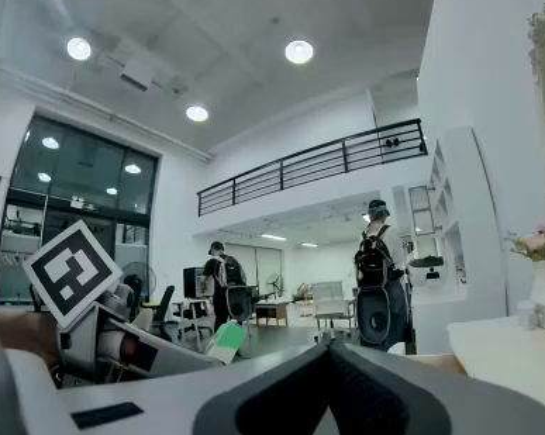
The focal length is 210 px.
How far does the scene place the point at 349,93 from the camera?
417.7cm

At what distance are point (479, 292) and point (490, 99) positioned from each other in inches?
42.38

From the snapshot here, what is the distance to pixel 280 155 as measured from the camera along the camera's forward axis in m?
4.92

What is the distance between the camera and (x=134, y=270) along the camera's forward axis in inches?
183.13

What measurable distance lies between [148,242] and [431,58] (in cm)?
632.5

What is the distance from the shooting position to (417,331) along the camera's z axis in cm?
96.7

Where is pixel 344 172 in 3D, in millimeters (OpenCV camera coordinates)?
(1309, -868, 3804)

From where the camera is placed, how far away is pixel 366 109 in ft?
12.85

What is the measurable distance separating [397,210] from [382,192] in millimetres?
411

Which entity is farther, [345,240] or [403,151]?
[345,240]

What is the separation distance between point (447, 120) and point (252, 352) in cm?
374.3

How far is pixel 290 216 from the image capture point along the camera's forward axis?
4.67m

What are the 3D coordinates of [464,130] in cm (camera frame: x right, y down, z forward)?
(122.2, -63.6, 101.0)

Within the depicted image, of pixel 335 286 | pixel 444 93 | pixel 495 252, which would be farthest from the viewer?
pixel 335 286

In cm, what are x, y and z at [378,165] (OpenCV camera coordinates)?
(180.7, -96.1, 339.6)

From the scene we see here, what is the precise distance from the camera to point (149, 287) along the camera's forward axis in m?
4.79

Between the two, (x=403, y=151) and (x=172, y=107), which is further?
(x=172, y=107)

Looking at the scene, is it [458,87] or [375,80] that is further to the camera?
[375,80]

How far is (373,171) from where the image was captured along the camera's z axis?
134.76 inches

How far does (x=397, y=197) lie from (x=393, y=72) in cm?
273.6

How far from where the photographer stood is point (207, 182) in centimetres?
640.9

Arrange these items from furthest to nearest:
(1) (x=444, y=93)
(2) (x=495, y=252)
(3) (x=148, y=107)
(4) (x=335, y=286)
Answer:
1. (3) (x=148, y=107)
2. (4) (x=335, y=286)
3. (1) (x=444, y=93)
4. (2) (x=495, y=252)

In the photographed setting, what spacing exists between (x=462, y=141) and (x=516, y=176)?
0.58 m
